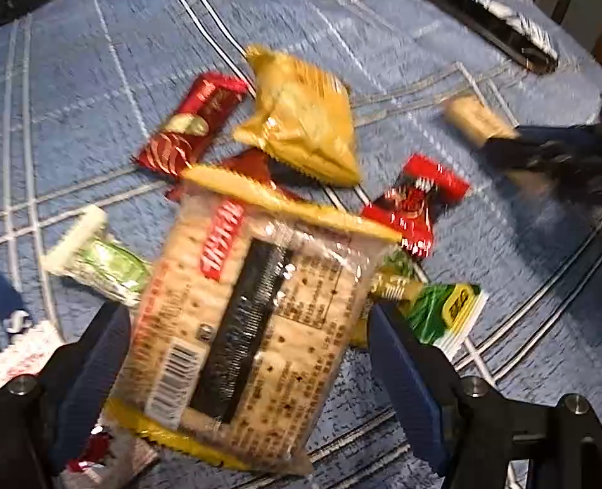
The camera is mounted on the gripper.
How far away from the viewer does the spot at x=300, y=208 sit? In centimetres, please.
13.4 cm
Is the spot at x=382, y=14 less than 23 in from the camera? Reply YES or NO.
YES
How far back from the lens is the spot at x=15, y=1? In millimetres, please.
236 mm
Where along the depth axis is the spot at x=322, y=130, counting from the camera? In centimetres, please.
17.4 cm
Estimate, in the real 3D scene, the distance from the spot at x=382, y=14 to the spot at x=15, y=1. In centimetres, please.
34.7 cm
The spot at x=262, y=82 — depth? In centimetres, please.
17.7 cm
